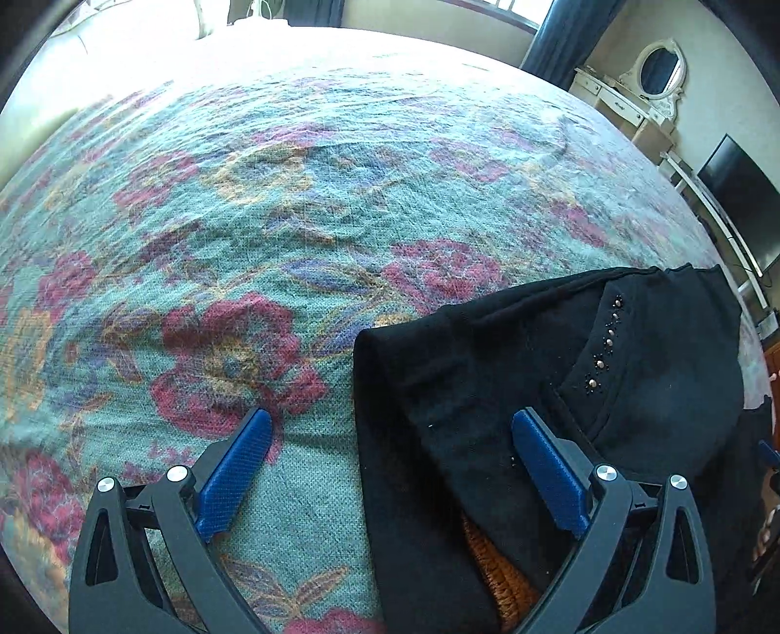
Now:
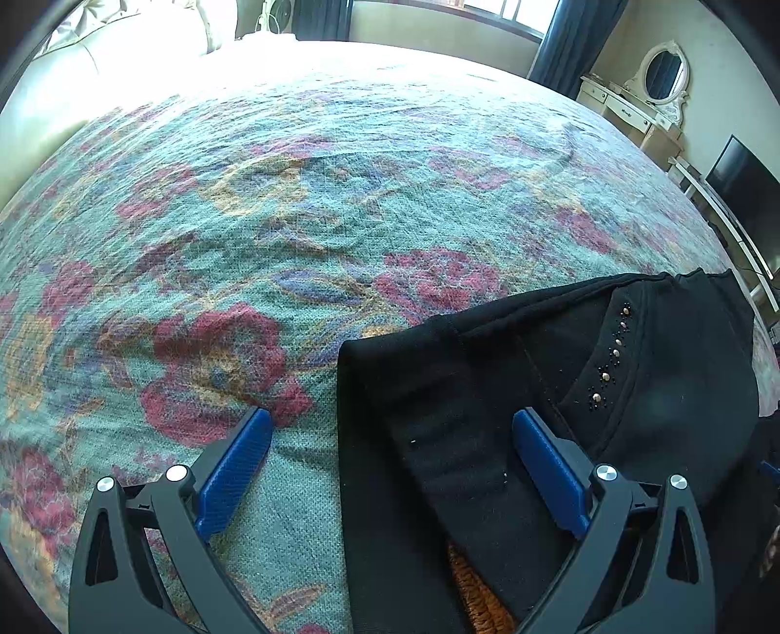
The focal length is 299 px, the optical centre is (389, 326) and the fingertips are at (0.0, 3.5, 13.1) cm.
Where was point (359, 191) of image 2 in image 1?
[363, 182]
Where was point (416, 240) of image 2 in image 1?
[421, 231]
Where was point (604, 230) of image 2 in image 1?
[597, 224]
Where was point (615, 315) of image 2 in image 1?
[608, 306]
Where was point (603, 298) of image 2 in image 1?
[597, 290]
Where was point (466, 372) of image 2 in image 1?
[476, 359]
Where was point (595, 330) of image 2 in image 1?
[590, 321]
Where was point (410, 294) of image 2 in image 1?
[418, 284]
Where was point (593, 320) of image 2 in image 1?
[587, 311]
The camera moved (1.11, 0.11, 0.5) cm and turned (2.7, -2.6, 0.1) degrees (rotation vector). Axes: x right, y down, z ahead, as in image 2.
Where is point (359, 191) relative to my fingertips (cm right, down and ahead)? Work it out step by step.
Same point in image 1: (363, 182)
Lens distortion: small
Without the rotation = (363, 182) rotated by (-2.7, 2.6, -0.1) degrees = (377, 199)
Disparity in x = 377 - 359 = 18 px
Pixels from centre = 377 - 389 = -12 px
Depth = (focal length × move right - pixels from centre × move ahead) / disparity = (299 × 1.11 - (-12) × 0.5) / 18 = (331.89 - (-6)) / 18 = 337.89 / 18 = 18.8 cm
Right of the camera ≈ -2.1 cm
Down from the camera ≈ -9.2 cm
Offset = (right, down, depth) - fingertips = (-2.1, -9.2, 18.8) - (0.0, 3.5, 13.1) = (-2.1, -12.7, 5.7) cm
Would closing now pinch that exact spot? no
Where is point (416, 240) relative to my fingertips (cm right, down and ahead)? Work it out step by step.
Same point in image 1: (421, 231)
Lens distortion: small
Without the rotation = (421, 231) rotated by (-2.7, 2.6, -0.1) degrees = (434, 246)
Disparity in x = 434 - 416 = 18 px
Pixels from centre = 434 - 389 = 45 px
Depth = (focal length × move right - pixels from centre × move ahead) / disparity = (299 × 1.11 - 45 × 0.5) / 18 = (331.89 - 22.5) / 18 = 309.39 / 18 = 17.2 cm
Right of the camera ≈ 1.6 cm
Down from the camera ≈ -5.1 cm
Offset = (right, down, depth) - fingertips = (1.6, -5.1, 17.2) - (0.0, 3.5, 13.1) = (1.6, -8.6, 4.1) cm
Would closing now pinch that exact spot? no
